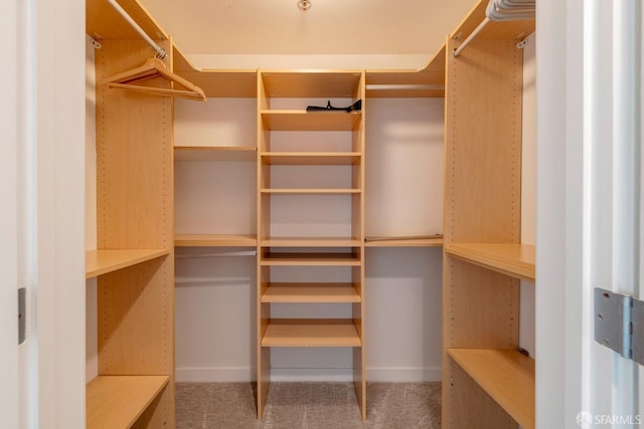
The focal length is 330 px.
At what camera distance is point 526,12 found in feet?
3.78

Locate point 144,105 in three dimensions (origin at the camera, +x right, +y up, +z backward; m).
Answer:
(-0.84, 0.51, -1.57)

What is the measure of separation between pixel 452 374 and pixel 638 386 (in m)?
1.31

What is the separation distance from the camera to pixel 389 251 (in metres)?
2.36

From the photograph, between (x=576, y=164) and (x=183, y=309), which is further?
(x=183, y=309)

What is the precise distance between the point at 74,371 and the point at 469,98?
1.79 m

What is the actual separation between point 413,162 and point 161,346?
1.90m

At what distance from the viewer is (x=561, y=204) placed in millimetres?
621

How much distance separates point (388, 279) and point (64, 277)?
2.00 meters

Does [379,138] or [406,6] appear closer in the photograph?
[406,6]

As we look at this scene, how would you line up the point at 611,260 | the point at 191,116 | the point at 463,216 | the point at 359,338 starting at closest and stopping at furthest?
1. the point at 611,260
2. the point at 463,216
3. the point at 359,338
4. the point at 191,116

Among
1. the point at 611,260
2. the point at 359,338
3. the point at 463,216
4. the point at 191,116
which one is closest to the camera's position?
the point at 611,260

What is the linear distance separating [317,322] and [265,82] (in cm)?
159

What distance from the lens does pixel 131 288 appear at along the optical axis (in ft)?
5.19

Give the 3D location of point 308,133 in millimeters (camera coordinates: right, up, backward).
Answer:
(-96, 573, -2330)

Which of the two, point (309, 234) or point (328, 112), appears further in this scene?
point (309, 234)

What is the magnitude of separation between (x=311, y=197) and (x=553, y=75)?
5.89 feet

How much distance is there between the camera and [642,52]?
463 mm

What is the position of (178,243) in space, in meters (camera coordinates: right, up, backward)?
(-0.82, -0.17, -1.90)

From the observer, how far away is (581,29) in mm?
531

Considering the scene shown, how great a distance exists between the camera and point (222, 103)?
232cm

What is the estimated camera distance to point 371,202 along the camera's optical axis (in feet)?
7.77

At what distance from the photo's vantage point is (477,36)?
5.16 ft
